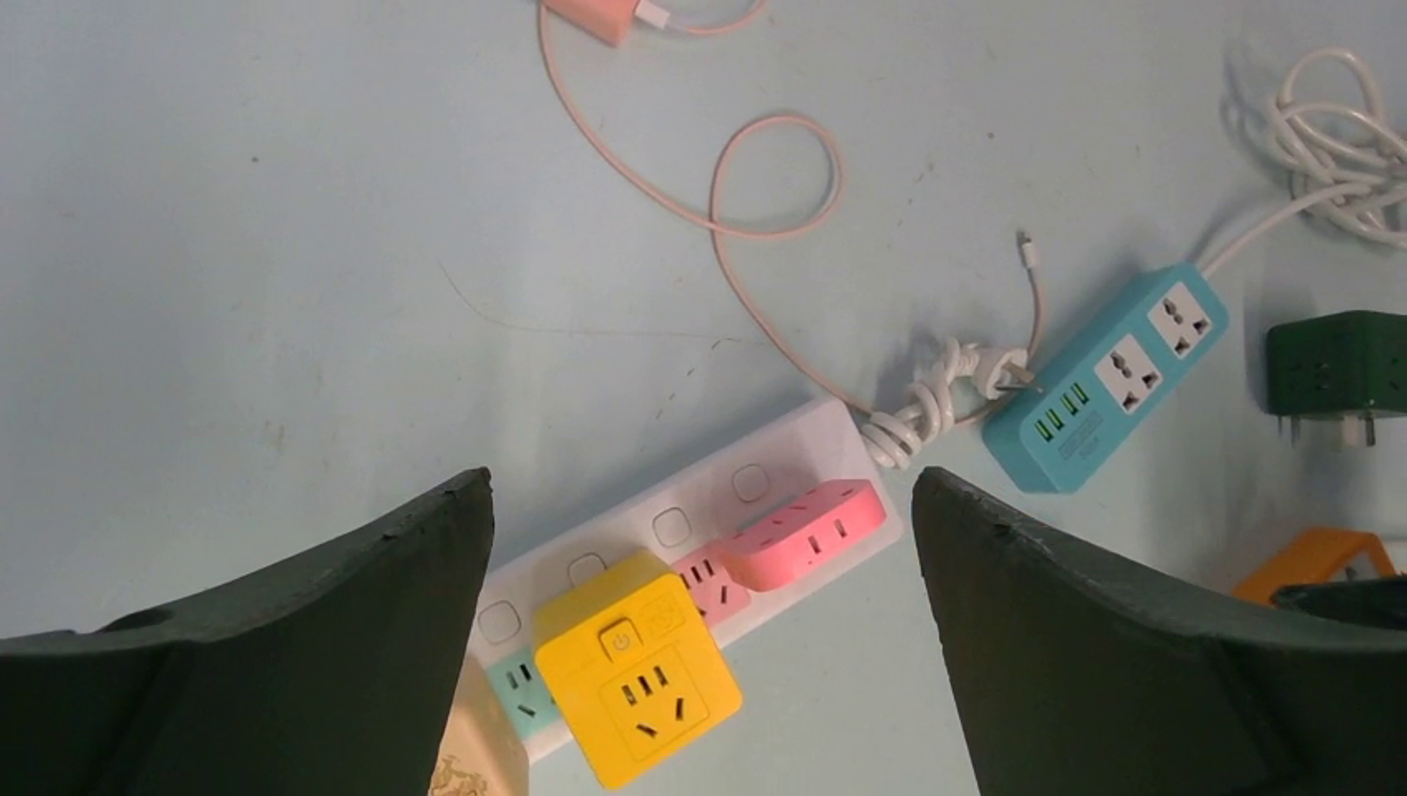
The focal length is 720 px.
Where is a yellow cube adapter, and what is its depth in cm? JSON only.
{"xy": [632, 667], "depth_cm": 25.1}
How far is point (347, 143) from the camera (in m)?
0.333
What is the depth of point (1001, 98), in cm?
42.3
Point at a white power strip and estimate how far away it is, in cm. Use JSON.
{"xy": [803, 451], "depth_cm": 33.8}
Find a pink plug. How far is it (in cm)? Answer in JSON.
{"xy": [808, 531], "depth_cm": 27.3}
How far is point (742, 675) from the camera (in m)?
0.350
